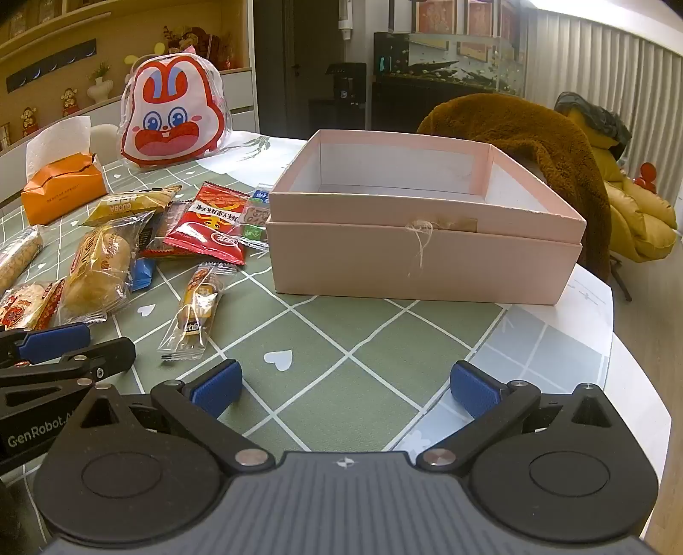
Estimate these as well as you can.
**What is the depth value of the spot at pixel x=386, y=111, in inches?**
78.9 inches

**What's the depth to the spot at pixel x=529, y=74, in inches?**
120.2 inches

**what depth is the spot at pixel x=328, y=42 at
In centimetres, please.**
199.5 centimetres

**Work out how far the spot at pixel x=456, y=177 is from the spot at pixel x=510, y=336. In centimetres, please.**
22.4 centimetres

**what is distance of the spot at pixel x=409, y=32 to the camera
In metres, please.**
1.927 metres

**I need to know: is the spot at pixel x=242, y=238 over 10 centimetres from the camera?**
yes

